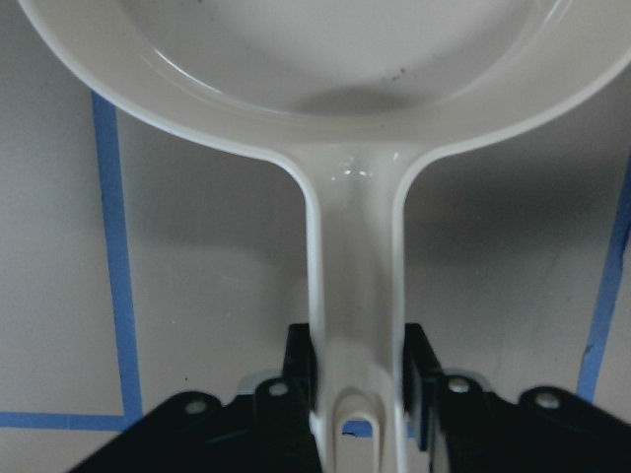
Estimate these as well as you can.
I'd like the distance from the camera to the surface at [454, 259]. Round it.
22 cm
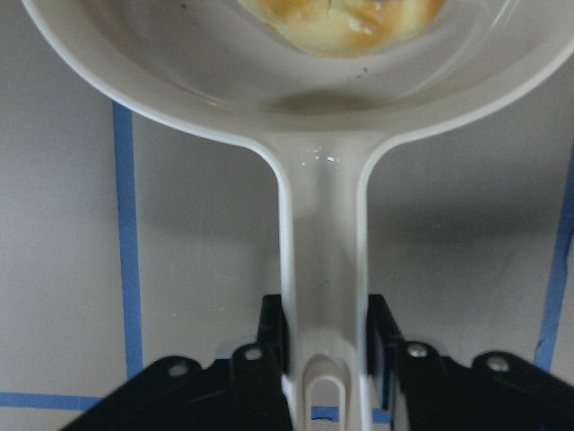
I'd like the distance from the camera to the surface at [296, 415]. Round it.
14 cm
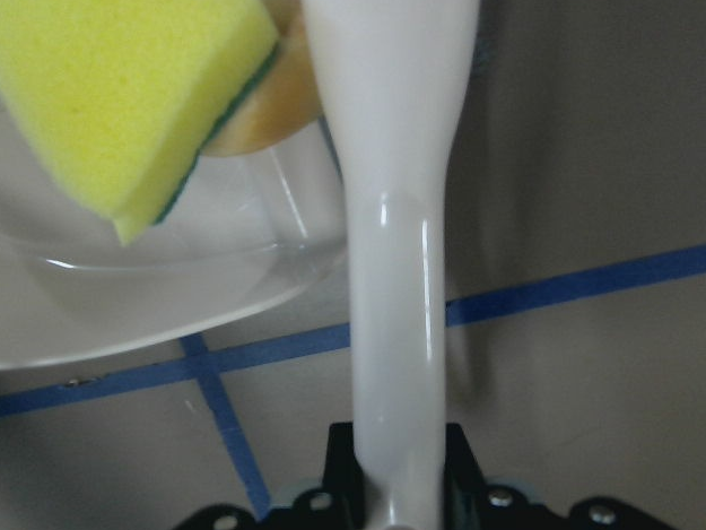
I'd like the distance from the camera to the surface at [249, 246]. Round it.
18 cm
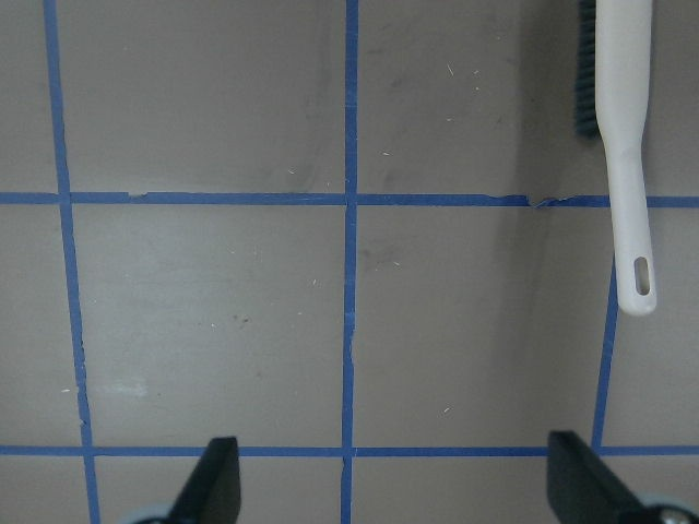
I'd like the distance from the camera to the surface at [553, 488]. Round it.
14 cm
